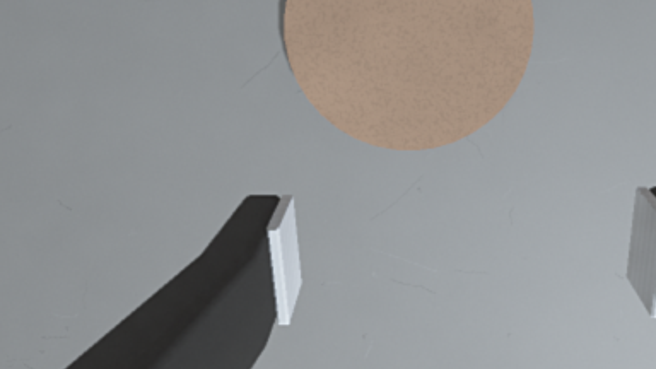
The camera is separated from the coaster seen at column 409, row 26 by 22.3 centimetres.
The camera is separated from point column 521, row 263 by 26.4 centimetres.
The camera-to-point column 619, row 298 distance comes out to 26.6 centimetres.
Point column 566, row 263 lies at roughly 26.2 centimetres from the camera.
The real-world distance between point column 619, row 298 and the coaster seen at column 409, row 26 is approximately 15.6 centimetres.
